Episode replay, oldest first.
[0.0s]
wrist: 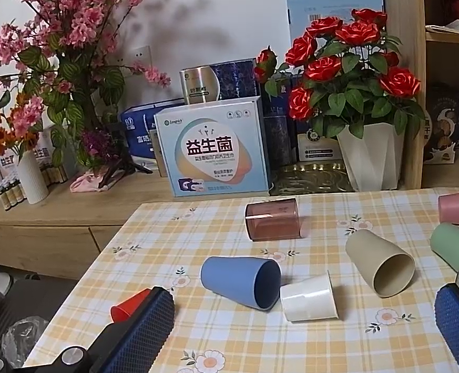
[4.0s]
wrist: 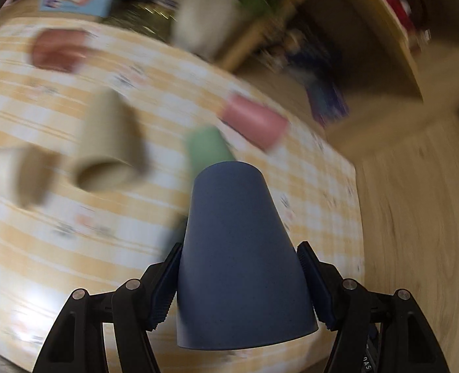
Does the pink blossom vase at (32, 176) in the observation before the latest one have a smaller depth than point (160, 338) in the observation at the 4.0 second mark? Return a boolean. False
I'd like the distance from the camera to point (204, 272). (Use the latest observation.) 0.083 m
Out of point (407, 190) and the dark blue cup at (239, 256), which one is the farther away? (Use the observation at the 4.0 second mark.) Point (407, 190)
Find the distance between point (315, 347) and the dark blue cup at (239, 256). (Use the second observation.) 0.380 m
